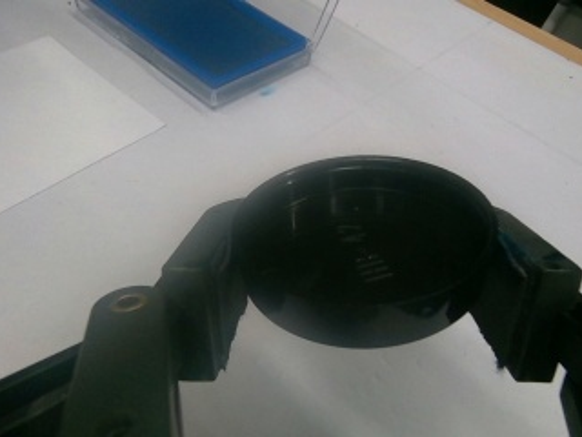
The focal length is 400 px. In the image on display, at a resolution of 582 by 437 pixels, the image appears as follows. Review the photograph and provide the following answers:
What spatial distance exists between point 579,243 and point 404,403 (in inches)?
5.62

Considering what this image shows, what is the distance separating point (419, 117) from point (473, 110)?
4.8 cm

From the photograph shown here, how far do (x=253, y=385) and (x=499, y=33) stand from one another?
37.5cm

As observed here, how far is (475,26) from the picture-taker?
1.166 feet

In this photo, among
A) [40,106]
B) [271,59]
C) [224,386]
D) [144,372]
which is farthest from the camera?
[271,59]

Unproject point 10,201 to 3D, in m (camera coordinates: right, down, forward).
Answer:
(-0.119, -0.007, 0.175)

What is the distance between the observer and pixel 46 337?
143mm

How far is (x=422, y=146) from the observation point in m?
0.236

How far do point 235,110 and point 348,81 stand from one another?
3.37 inches

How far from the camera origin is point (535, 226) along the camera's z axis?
0.207 metres

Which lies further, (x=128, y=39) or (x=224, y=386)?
(x=128, y=39)

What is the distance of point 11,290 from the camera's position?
152 millimetres

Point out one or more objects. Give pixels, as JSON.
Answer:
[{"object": "black round lid", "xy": [366, 250]}]

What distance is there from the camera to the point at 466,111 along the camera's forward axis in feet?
0.871

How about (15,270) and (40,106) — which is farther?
(40,106)

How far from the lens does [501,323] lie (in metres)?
0.078

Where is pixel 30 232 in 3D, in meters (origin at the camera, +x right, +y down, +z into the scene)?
(-0.105, 0.006, 0.167)

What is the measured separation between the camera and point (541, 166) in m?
0.241
